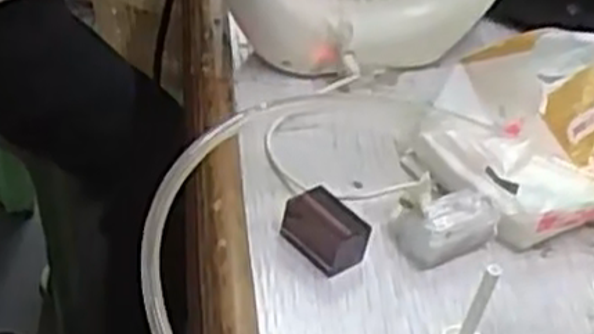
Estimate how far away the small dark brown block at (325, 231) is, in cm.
48.4
